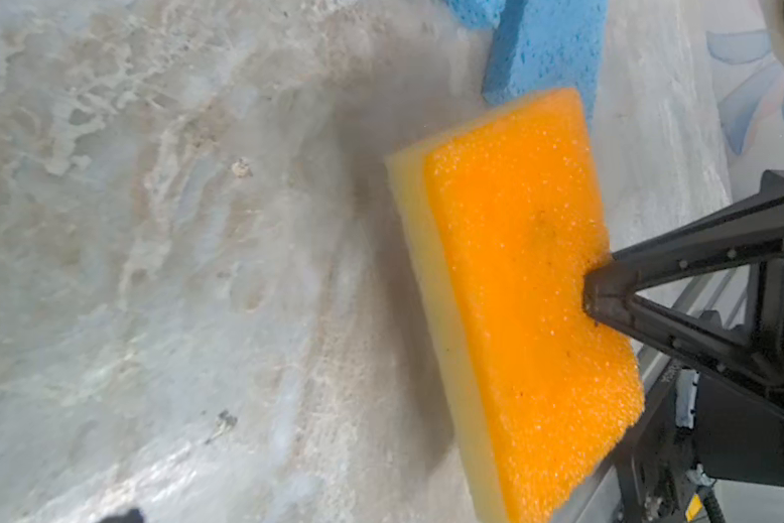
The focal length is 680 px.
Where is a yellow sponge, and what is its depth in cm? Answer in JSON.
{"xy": [499, 199], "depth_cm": 19.7}
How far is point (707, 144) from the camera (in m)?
0.57
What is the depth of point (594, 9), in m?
0.37
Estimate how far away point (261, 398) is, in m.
0.18
